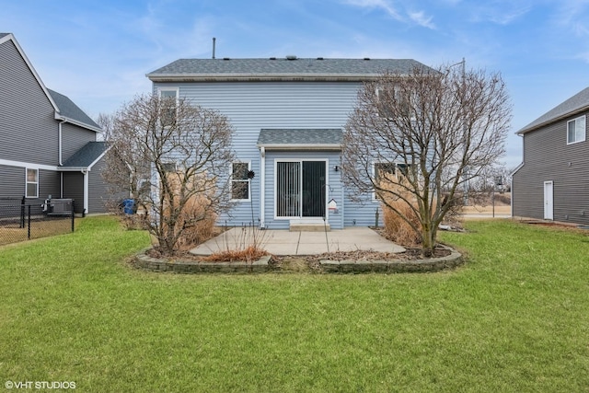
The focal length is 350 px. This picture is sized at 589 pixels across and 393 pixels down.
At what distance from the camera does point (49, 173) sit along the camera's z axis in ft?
61.4

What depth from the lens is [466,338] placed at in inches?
142

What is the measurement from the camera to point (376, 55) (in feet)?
57.2

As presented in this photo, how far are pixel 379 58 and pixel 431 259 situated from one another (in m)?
13.2

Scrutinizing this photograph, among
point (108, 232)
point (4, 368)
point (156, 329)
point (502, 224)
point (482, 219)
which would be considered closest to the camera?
point (4, 368)

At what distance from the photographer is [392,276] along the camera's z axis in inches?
233

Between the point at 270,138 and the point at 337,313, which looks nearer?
the point at 337,313

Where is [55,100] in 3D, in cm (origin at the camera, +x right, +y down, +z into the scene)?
(-1418, -568, 2061)

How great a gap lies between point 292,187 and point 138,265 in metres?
6.59

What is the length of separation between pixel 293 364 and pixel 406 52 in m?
18.6

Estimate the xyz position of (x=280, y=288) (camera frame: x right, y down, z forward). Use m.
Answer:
(-0.22, 1.39, 5.25)

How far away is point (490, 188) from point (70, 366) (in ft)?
25.2

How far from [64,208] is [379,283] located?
18.6 meters

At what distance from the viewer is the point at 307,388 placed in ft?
8.98

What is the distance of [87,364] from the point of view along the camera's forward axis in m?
3.10

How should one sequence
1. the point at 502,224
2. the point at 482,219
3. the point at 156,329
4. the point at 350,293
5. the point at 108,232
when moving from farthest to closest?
the point at 482,219
the point at 502,224
the point at 108,232
the point at 350,293
the point at 156,329

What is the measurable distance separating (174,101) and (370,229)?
746 cm

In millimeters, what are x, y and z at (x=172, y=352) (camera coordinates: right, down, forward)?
(-1169, 1491, 3326)

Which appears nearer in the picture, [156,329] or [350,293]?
[156,329]

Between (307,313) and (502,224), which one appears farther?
(502,224)

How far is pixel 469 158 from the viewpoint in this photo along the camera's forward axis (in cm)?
705

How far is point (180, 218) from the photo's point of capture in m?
8.15

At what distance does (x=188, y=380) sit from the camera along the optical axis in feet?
9.34
